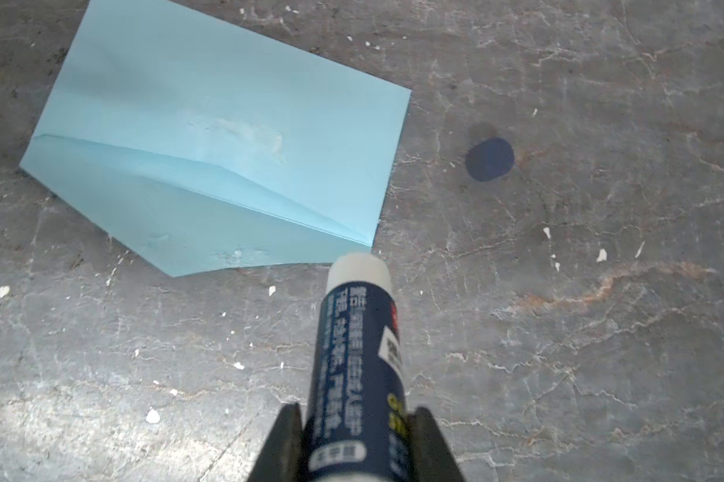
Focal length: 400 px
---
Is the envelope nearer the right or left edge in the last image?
left
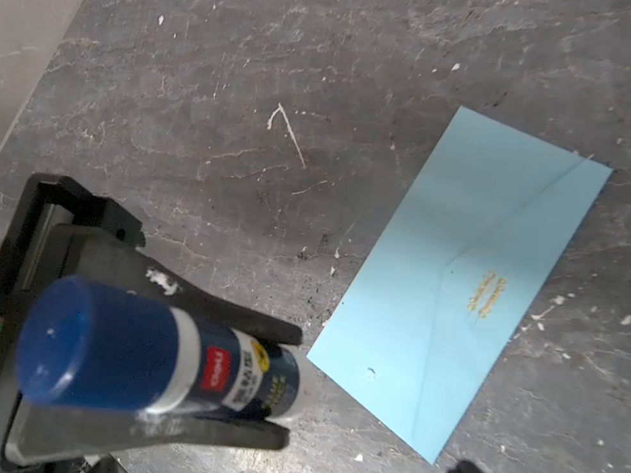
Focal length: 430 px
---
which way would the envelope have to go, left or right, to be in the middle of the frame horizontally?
left
